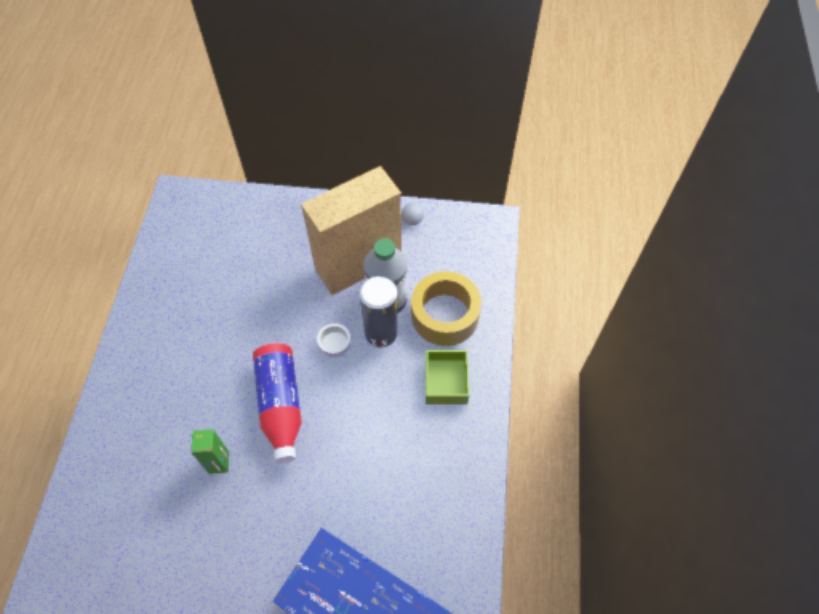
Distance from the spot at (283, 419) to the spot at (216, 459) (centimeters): 10.4
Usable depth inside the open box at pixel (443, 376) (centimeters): 3.2
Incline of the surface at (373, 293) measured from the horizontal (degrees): 1
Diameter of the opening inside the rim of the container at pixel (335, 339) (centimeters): 4.3
